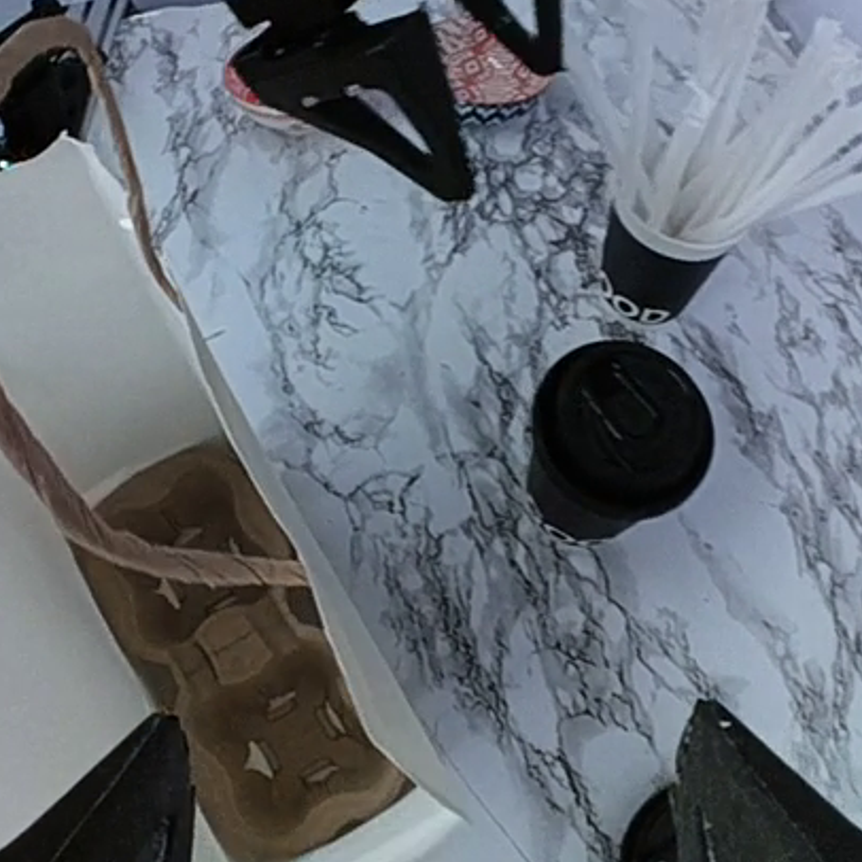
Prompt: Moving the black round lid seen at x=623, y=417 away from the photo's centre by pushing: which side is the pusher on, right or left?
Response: Left

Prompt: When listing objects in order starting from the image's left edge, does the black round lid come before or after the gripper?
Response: After

